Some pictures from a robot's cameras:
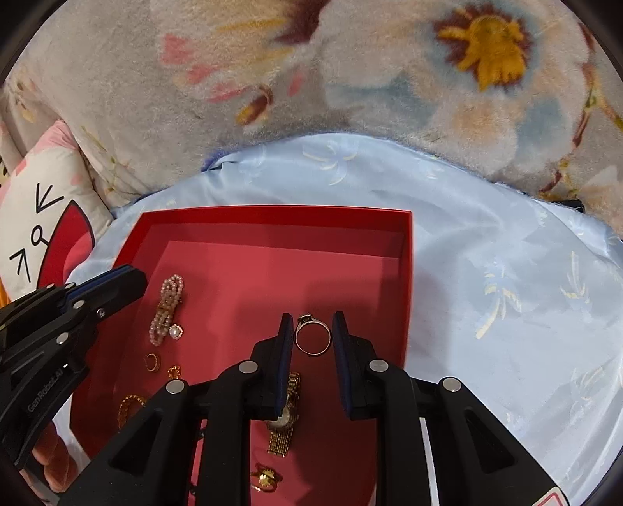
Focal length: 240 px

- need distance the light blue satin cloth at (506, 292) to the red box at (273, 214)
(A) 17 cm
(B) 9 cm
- A
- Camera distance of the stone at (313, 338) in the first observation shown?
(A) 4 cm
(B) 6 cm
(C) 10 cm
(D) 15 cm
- D
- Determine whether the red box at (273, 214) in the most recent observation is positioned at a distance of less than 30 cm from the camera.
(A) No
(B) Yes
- B
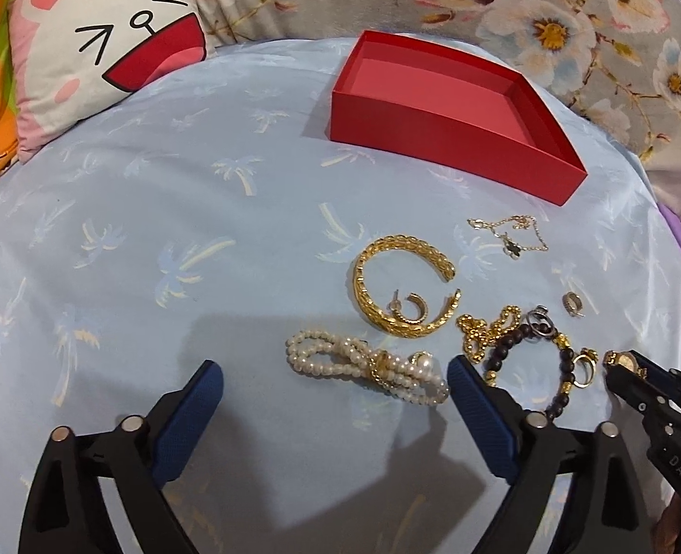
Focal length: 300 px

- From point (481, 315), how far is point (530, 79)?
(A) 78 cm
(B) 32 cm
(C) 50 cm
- C
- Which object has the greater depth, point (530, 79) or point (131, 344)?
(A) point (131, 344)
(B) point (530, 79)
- B
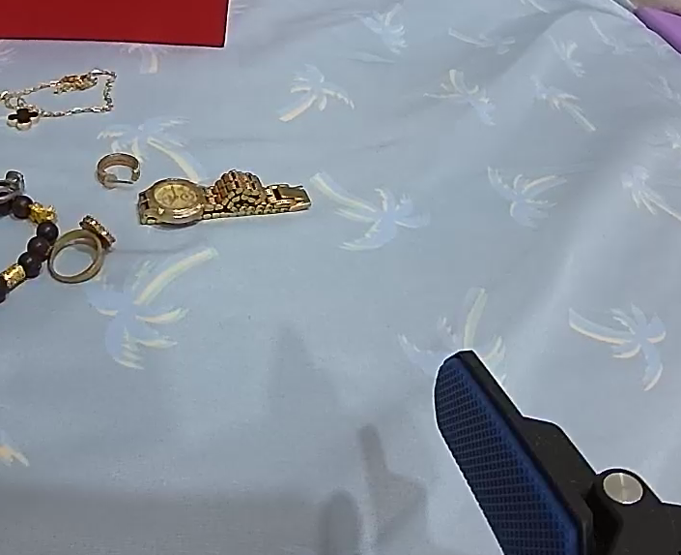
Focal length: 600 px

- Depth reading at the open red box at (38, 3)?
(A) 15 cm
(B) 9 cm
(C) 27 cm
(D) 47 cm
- C
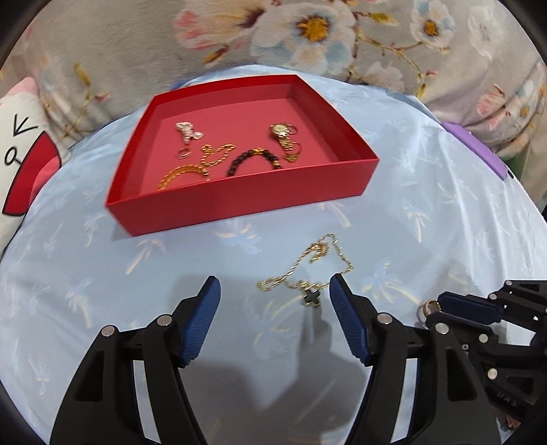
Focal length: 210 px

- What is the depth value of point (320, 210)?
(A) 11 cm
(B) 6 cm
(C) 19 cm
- C
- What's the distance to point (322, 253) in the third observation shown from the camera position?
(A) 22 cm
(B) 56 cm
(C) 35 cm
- A
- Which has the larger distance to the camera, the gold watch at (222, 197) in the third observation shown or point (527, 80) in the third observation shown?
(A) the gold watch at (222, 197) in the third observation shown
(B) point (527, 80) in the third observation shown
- B
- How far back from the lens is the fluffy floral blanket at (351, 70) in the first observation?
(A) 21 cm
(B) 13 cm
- B
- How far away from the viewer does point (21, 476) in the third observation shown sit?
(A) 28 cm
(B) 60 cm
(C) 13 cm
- C
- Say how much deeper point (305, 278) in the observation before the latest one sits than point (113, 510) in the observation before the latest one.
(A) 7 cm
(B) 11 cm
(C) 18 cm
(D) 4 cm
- A
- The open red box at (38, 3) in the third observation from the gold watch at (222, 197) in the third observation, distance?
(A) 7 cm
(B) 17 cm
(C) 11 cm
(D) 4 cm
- B
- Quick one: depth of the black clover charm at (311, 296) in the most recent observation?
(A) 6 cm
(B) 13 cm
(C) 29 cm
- B
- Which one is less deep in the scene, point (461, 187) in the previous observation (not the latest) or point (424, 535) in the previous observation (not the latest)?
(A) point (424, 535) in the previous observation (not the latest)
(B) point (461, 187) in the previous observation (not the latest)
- A
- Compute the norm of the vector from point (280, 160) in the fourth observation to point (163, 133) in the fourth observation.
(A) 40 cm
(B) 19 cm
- B
